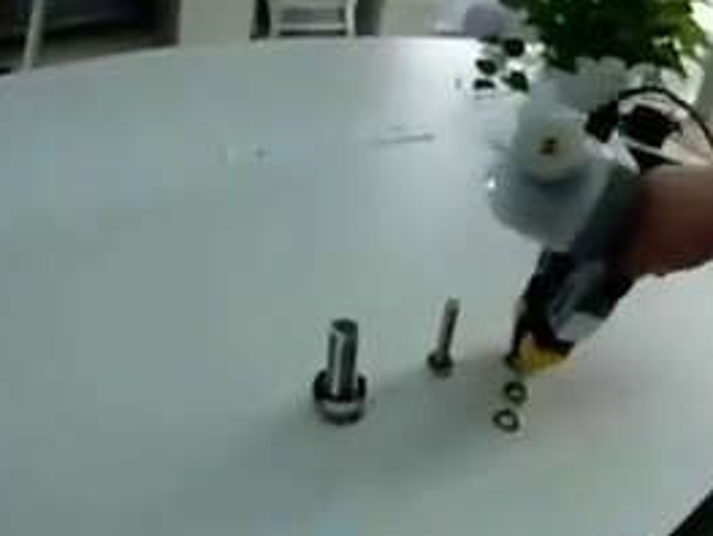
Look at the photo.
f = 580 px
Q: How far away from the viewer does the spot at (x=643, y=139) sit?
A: 37.3 inches.
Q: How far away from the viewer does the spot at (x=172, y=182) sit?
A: 24.1 inches.
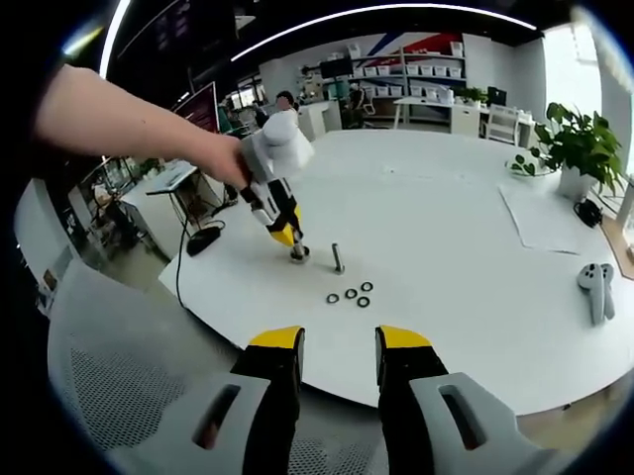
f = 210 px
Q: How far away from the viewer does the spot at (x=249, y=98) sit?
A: 175.2 inches.
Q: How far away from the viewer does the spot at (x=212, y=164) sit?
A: 8.8 inches.
